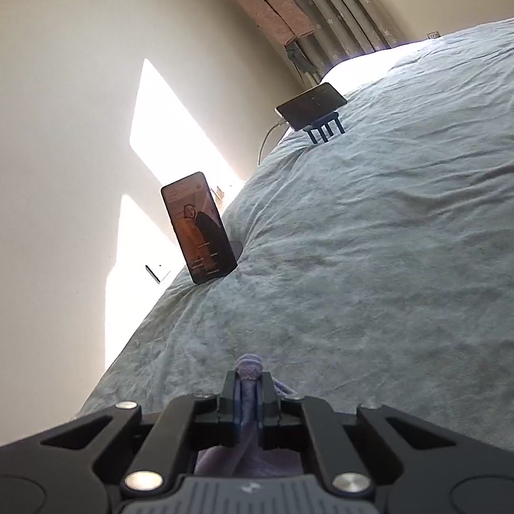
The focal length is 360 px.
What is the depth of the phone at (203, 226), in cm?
57.0
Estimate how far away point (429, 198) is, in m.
0.36
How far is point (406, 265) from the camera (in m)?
0.32
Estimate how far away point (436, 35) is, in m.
1.57
